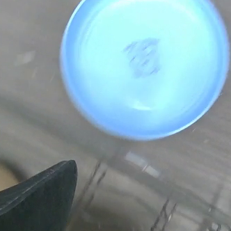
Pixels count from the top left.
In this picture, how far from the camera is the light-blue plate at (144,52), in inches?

That's 15.5 inches.

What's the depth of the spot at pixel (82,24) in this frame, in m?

It's about 0.384 metres away.

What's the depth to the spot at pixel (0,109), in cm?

Roughly 41.3 centimetres from the viewpoint.

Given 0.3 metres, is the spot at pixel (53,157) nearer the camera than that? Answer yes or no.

No.

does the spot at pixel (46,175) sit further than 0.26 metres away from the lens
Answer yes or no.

No.

